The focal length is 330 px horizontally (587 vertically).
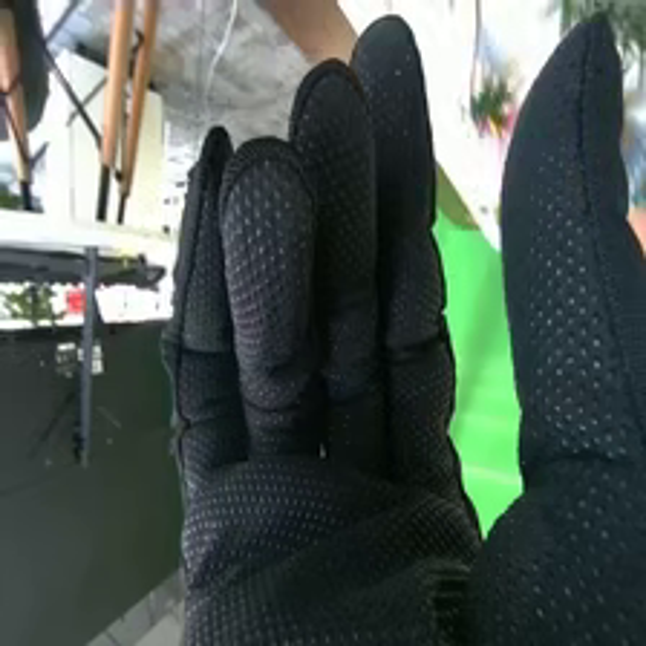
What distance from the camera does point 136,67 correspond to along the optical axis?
0.857 m

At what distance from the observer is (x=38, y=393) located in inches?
23.37

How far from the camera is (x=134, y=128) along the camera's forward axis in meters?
0.858

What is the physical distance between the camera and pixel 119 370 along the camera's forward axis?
0.703 meters

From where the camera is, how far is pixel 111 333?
690mm

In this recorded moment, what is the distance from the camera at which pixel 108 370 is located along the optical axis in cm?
68.5

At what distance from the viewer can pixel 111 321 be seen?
2.267ft
